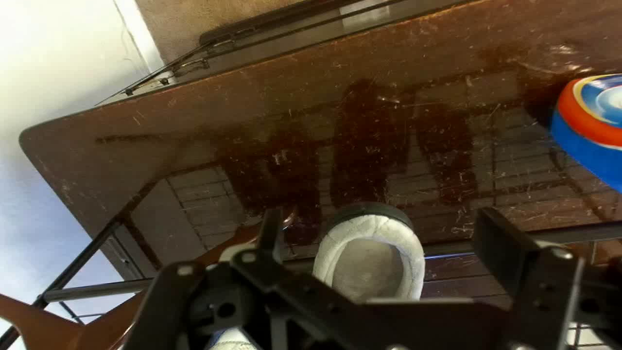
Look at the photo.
Estimate the camera's range to the table at column 272, row 112. (Unit: cm)
Answer:
42.9
Where in the image do you see a grey slipper, and how far from the camera (in cm)?
Answer:
column 367, row 264, 29.4 centimeters
What distance separates the spot at column 492, row 122 from the spot at column 60, row 76? (Unit: cm)
Answer:
89.2
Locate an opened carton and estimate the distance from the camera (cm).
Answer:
Not in this picture
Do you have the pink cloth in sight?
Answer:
No
